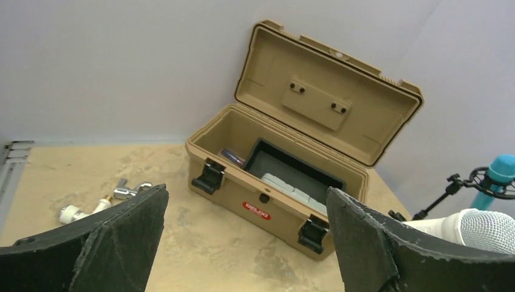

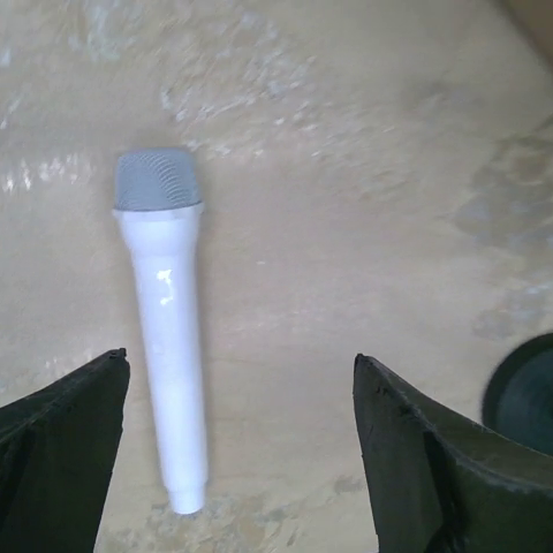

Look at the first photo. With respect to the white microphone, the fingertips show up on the left side of the frame.
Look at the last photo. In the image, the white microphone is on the left.
